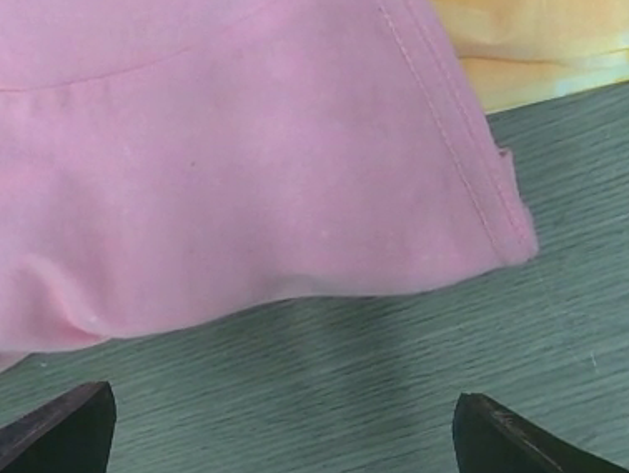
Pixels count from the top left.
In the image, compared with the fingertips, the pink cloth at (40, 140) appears higher.
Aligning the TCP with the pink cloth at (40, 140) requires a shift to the left.
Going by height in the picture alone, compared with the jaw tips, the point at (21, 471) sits lower.
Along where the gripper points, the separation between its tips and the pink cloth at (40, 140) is 10.8 cm.
